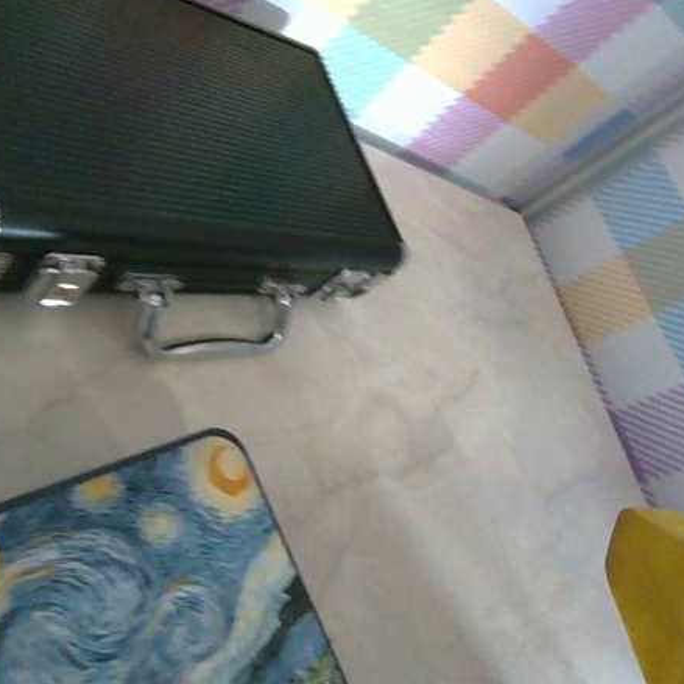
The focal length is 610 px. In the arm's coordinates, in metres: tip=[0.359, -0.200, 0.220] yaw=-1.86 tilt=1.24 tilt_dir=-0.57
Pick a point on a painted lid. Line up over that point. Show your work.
Painted lid: at (139, 578)
Going straight down, the gripper lands at: (15, 661)
Error right in the picture ~ 0.032 m
Error up in the picture ~ 0.028 m
Picture right, in the arm's axes = (cos(yaw), sin(yaw)) = (cos(-1.86), sin(-1.86)) = (-0.285, -0.958)
Picture up, in the arm's axes = (-sin(yaw), cos(yaw)) = (0.958, -0.285)
Move = error right * picture right + error up * picture up = 0.032 * (-0.285, -0.958) + 0.028 * (0.958, -0.285) = (0.018, -0.039) m
Goal = tip + move = (0.359, -0.200) + (0.018, -0.039) = (0.377, -0.239) m
Length of the move = sqrt(0.018**2 + (-0.039)**2) = 0.043 m
Lined up already (within 0.02 m)? 0.043 >= 0.02, so no
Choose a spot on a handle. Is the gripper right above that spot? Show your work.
Handle: at (208, 320)
Going straight down, the gripper lands at: (15, 661)
Error right in the picture ~ 0.083 m
Error up in the picture ~ 0.202 m
Picture right, in the arm's axes = (cos(yaw), sin(yaw)) = (cos(-1.86), sin(-1.86)) = (-0.285, -0.958)
Picture up, in the arm's axes = (-sin(yaw), cos(yaw)) = (0.958, -0.285)
Move = error right * picture right + error up * picture up = 0.083 * (-0.285, -0.958) + 0.202 * (0.958, -0.285) = (0.170, -0.137) m
Goal = tip + move = (0.359, -0.200) + (0.170, -0.137) = (0.529, -0.337) m
Length of the move = sqrt(0.170**2 + (-0.137)**2) = 0.218 m
Lined up (within 0.02 m)? 0.218 >= 0.02, so no
